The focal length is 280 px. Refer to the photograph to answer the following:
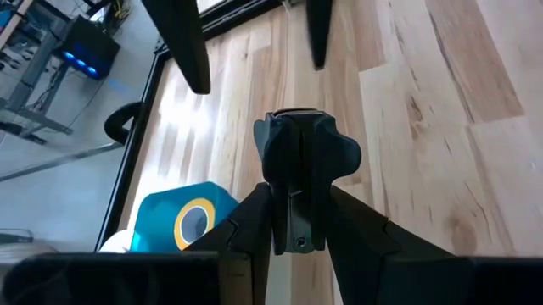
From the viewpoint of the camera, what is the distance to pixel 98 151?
265.1cm

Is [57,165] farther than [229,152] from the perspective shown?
Yes

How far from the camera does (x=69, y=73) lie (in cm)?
332.2

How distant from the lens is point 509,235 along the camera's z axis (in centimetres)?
20.7

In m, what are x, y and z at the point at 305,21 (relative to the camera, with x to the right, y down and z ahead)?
(0.050, -0.211, 0.433)

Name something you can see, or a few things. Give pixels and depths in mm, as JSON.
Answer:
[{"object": "black stapler", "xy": [303, 161], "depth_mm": 92}]

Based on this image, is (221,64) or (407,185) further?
(221,64)

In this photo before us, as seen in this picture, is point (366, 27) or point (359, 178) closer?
point (359, 178)

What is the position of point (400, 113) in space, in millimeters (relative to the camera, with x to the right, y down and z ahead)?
(134, -44, 291)

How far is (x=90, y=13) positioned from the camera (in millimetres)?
3490

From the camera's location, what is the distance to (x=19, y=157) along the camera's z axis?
3.528 meters

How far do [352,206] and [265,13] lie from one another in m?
0.493

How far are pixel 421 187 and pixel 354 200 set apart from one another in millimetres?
197

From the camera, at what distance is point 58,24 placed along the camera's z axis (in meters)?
3.146

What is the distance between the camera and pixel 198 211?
0.317m

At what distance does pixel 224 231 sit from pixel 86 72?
12.813 ft

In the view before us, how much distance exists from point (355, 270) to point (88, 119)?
3690 millimetres

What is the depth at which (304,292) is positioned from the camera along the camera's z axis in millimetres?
265
